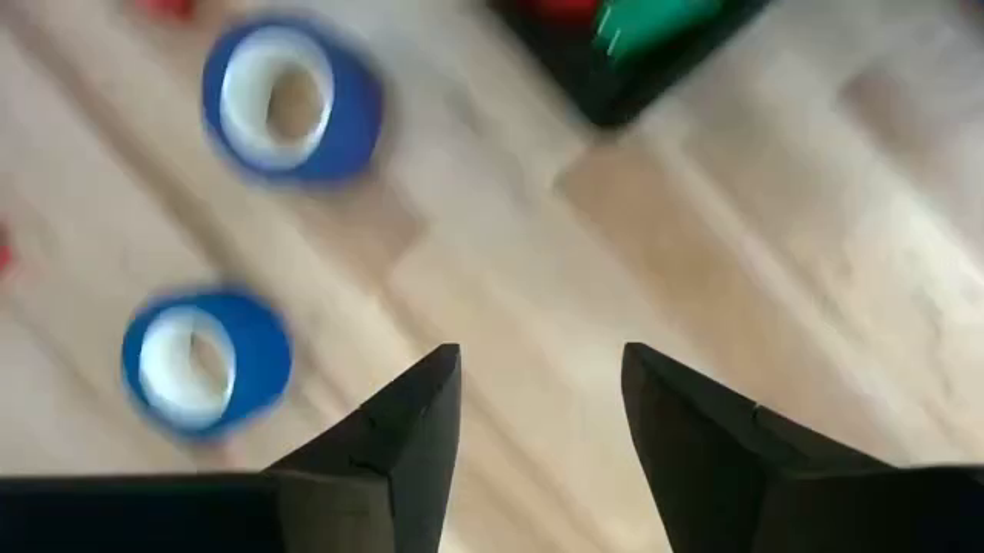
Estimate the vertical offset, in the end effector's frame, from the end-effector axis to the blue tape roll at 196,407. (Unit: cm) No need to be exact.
It's 7 cm down.
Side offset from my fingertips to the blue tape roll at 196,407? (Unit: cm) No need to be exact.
14 cm left, approximately.
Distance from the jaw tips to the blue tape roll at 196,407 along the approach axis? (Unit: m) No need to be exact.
Approximately 0.08 m.
